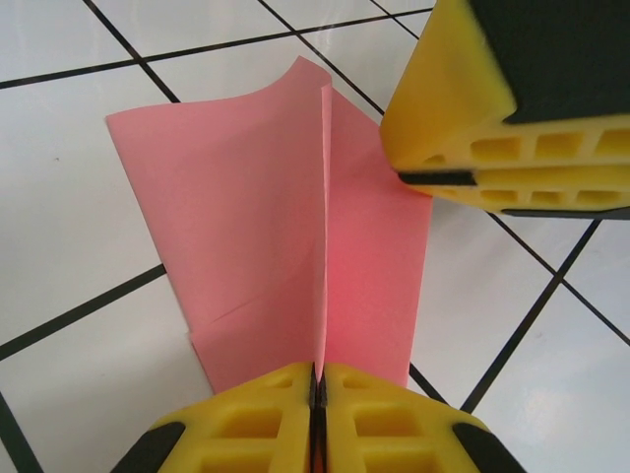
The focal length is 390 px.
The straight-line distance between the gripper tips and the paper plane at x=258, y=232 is 6.7 cm.
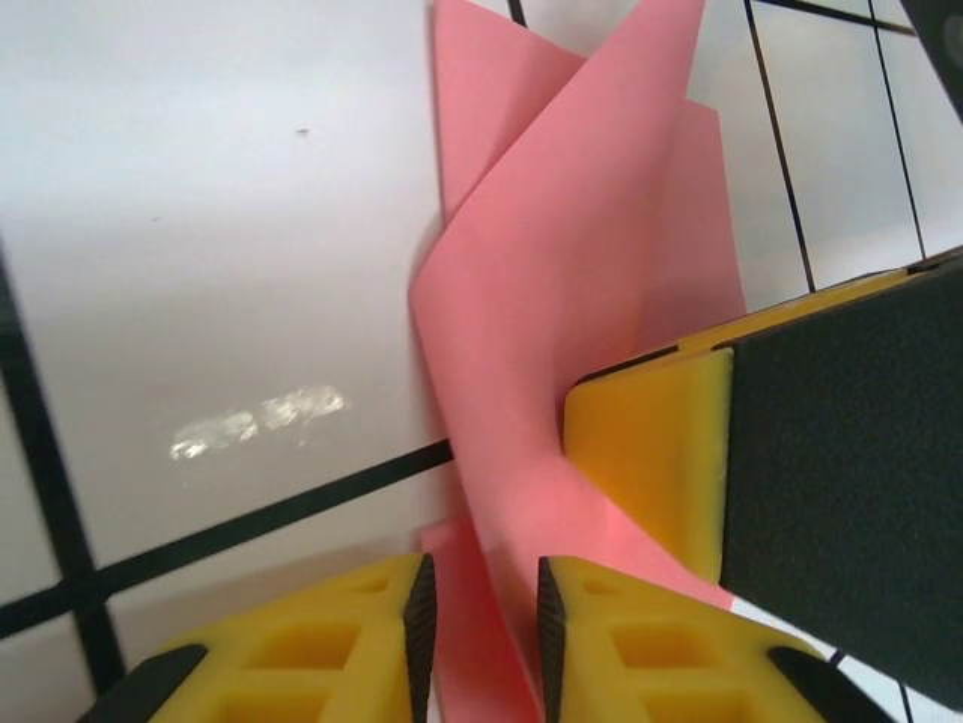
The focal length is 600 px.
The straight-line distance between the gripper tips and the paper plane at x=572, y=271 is 6.5 cm.
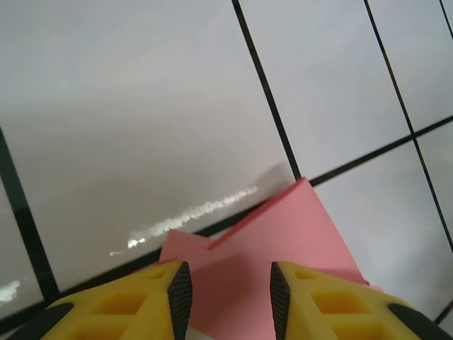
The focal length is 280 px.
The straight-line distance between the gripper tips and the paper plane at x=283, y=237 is 3.1 cm.
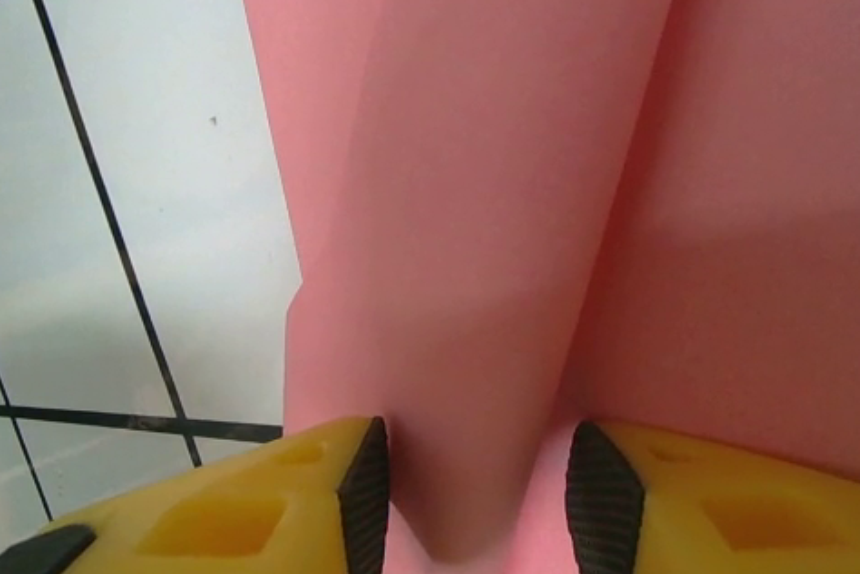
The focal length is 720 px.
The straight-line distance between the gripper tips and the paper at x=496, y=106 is 4.6 cm.
